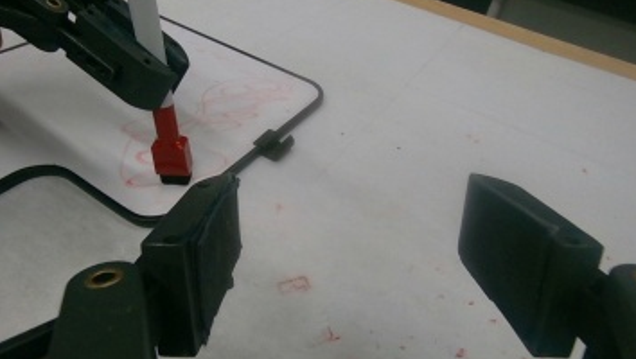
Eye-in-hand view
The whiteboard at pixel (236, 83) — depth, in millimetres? Approximately 276 mm
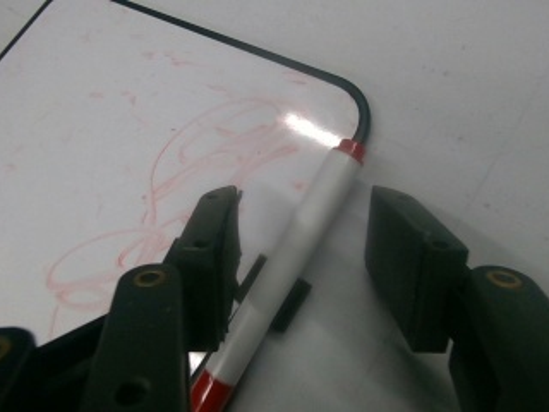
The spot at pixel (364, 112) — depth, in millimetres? Approximately 124 mm
